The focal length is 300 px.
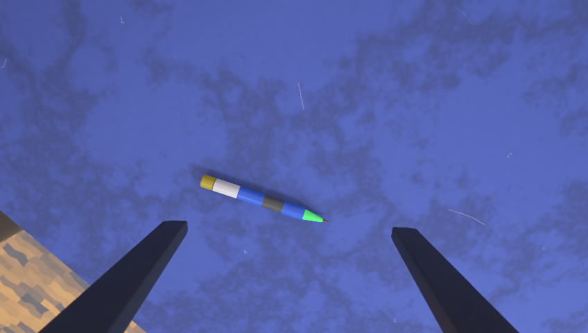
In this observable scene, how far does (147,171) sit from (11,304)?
3.998 feet

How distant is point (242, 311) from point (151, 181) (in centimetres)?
13.5

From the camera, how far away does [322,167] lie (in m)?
0.227

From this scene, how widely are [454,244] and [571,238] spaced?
0.300 feet

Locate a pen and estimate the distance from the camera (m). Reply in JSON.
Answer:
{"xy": [258, 198], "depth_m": 0.225}

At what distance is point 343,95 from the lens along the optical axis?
212mm

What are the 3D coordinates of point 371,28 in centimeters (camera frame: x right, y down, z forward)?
(5.1, -9.1, 20.0)

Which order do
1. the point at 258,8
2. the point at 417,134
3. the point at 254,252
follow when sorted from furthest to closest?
1. the point at 254,252
2. the point at 417,134
3. the point at 258,8

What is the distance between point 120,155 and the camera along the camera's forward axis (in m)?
0.226

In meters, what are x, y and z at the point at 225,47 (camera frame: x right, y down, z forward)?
(-0.046, -0.080, 0.204)

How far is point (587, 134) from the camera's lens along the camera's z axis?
0.218 meters

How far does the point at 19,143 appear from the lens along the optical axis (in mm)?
225

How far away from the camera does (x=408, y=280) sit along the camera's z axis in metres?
0.254

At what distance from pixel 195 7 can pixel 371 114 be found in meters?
0.137

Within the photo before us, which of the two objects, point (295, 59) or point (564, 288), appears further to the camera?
point (564, 288)

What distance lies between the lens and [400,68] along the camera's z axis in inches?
8.14

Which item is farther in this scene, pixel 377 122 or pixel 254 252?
pixel 254 252

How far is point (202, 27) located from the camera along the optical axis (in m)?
0.201
